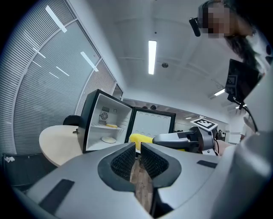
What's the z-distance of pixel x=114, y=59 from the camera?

~1863 mm

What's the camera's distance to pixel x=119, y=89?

~2956 mm

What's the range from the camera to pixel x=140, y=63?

~2366 mm

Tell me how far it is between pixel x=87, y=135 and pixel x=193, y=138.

~519 mm

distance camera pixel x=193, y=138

~110 mm

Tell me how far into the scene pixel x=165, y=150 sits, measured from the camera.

~72 mm

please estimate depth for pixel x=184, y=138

~111 mm

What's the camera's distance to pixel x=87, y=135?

~346 mm

